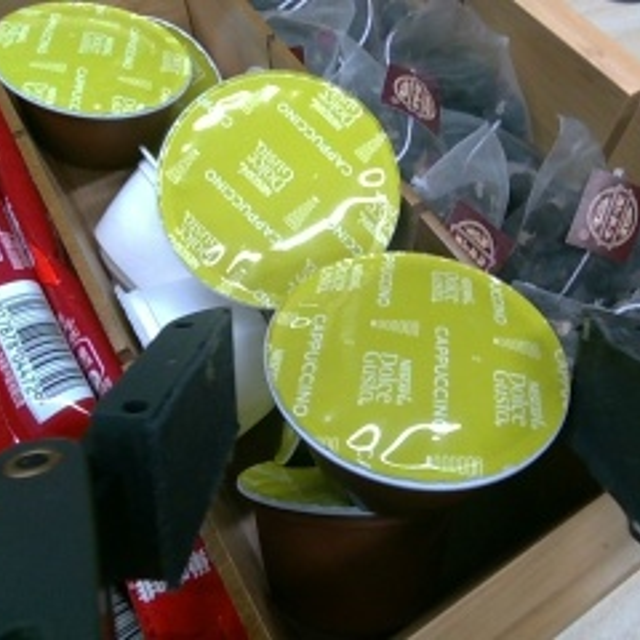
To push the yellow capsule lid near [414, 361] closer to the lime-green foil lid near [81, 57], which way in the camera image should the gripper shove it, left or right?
Left
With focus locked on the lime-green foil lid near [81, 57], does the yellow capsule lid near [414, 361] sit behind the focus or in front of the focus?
In front of the focus
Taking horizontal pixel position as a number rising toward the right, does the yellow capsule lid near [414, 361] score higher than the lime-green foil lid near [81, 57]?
Yes
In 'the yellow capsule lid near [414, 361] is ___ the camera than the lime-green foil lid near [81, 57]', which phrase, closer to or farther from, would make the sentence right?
Closer to
